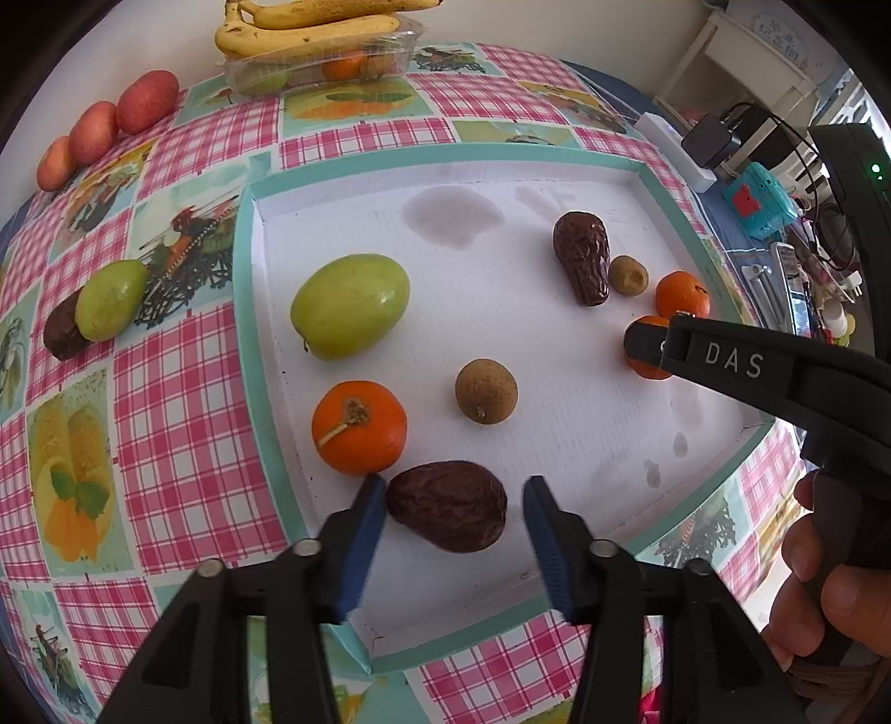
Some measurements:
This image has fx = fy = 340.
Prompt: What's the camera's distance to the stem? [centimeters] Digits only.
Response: 10.5

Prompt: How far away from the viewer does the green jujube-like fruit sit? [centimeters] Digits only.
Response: 11.1

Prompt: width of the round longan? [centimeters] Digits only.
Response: 2.5

